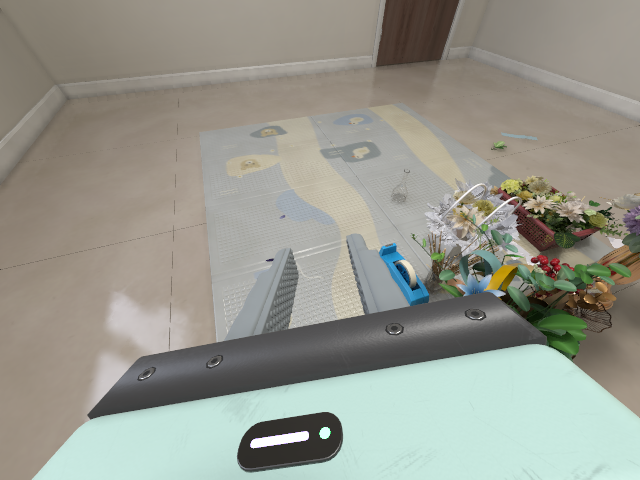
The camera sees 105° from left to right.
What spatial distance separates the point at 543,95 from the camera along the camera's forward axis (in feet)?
6.569

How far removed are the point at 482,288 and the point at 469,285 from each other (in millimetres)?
26

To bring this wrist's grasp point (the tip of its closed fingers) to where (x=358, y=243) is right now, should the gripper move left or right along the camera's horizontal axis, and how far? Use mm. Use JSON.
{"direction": "right", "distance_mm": 23}

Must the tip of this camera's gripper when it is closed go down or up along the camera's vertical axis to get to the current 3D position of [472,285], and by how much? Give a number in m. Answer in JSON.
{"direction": "down", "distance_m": 0.087}

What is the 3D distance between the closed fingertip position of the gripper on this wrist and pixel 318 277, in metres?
0.682

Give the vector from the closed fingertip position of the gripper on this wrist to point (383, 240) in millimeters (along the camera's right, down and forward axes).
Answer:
(249, -10, 784)

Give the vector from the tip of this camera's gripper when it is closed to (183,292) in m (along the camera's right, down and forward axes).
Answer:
(-0.458, 0.164, 0.639)

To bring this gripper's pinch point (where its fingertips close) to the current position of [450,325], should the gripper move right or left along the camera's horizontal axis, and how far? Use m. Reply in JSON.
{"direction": "right", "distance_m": 0.031}

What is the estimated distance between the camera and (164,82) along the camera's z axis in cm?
199.3

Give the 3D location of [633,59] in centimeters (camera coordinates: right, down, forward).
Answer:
(211.0, -121.5, 165.6)

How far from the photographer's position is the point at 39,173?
1.254 metres

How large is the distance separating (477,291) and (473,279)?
0.028 meters

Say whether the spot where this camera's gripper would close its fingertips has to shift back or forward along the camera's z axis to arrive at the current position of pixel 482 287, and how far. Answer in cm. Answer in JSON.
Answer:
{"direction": "forward", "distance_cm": 34.3}

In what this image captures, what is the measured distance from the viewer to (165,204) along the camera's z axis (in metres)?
1.108

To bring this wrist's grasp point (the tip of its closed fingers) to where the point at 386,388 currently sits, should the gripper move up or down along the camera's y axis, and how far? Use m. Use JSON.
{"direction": "down", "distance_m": 0.018}

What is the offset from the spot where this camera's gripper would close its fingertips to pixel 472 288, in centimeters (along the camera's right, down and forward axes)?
(33.2, 9.4, 35.3)

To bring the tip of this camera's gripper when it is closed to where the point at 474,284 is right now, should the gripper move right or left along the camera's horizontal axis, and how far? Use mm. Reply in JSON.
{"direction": "right", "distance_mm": 332}

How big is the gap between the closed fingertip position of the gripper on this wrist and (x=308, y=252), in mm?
745

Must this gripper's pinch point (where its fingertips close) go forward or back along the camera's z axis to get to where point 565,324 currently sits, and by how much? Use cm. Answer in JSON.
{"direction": "forward", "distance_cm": 27.4}

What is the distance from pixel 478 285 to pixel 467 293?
33 mm
